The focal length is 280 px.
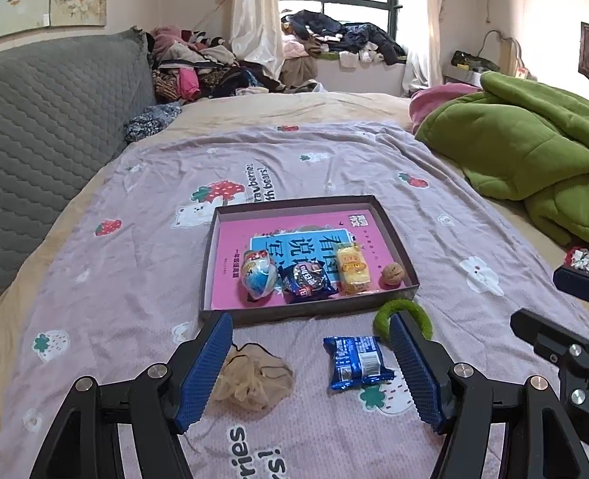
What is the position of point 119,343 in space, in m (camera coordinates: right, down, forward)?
(-0.245, 0.141, 0.308)

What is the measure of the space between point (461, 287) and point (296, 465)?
33.8 centimetres

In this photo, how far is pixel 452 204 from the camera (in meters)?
0.528

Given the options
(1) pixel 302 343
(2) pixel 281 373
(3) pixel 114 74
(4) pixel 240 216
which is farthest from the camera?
(3) pixel 114 74

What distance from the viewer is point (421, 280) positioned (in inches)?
15.28

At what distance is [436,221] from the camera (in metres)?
0.489

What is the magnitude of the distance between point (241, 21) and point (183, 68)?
849 mm

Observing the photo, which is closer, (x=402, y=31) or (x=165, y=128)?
(x=165, y=128)

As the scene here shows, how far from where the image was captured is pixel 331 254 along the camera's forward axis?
43.9cm

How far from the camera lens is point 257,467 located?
0.667ft

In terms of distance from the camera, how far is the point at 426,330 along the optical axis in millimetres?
305

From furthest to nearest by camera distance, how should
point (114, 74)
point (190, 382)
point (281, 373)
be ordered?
point (114, 74) → point (281, 373) → point (190, 382)

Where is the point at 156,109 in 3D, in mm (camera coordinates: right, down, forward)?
(-723, -664, 1185)

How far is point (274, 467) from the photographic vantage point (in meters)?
0.204

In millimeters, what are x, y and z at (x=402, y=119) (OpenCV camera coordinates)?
(455, -518, 1042)

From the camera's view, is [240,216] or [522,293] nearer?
[522,293]

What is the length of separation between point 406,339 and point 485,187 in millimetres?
658

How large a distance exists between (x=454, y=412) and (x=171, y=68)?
1.967 metres

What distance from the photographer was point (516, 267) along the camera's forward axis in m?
0.377

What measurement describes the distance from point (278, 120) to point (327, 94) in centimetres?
54.8

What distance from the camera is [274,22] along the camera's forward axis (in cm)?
183.6

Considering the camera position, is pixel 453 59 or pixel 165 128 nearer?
pixel 165 128

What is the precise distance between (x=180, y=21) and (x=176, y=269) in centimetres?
251.9
